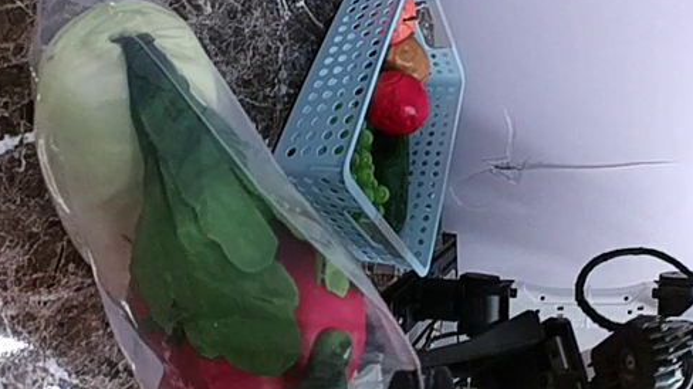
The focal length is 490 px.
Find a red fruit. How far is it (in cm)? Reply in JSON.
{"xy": [399, 110], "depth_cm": 51.2}
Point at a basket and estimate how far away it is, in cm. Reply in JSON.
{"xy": [314, 149], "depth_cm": 38.1}
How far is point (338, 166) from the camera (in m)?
0.359
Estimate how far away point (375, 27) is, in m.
0.454
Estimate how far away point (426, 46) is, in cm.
61.9
